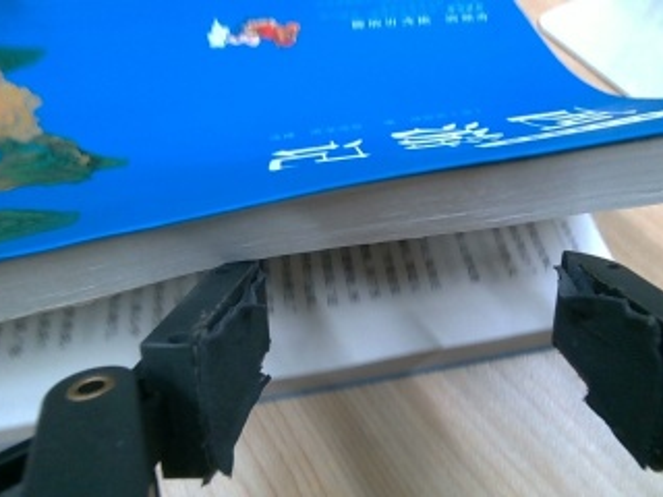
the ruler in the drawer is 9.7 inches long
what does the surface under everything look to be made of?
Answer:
light-colored wood
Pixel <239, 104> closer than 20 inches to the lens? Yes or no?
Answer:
yes
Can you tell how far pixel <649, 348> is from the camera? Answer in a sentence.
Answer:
It's about 2.5 inches away.
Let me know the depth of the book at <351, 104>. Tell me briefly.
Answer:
About 6.6 inches from the camera.
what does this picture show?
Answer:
a close-up of black gripper fingers near a blue-covered book resting over a second book with its pages showing.
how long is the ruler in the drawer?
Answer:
the ruler in the drawer is 9.7 inches long.
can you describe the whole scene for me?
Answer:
a thick book with a bright blue cover and pale lettering sits over another book whose printed pages are showing, all on a light wood-grain surface. two black gripper fingers with ragged edges reach in from the lower left and the right. part of a white object peeks in at the top right corner.
